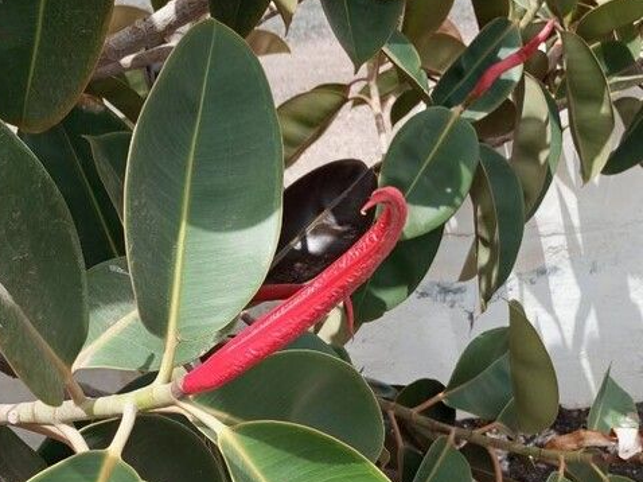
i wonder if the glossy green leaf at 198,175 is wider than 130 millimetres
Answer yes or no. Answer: No
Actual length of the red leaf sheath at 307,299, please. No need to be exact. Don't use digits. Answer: One hundred sixteen millimetres
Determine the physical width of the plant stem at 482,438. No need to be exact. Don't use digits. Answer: Nine millimetres
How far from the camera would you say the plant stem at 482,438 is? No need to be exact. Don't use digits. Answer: One thousand one hundred sixty-one millimetres
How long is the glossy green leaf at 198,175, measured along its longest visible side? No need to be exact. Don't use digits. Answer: One hundred fifty-nine millimetres
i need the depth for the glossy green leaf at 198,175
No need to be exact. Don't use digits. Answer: Seven hundred forty-eight millimetres
